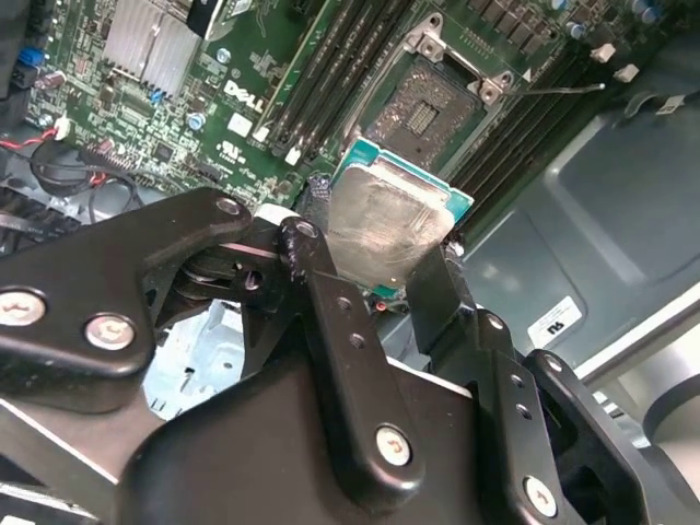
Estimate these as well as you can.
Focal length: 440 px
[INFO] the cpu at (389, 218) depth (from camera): 14 cm
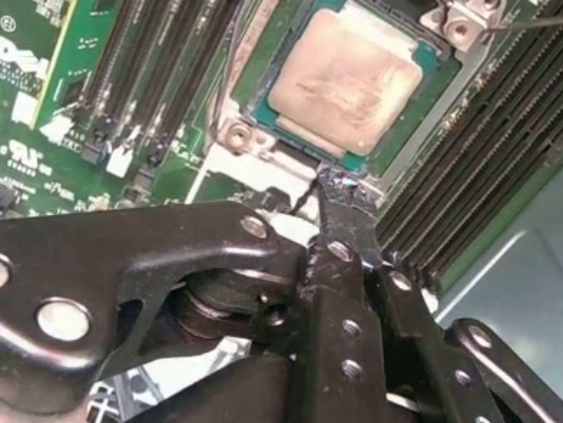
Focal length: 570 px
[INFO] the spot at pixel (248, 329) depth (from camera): 11 cm
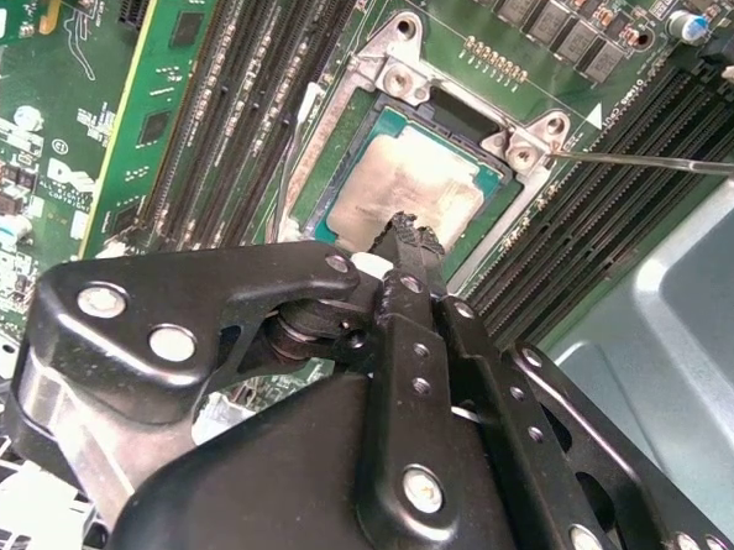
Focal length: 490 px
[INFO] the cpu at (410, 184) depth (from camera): 16 cm
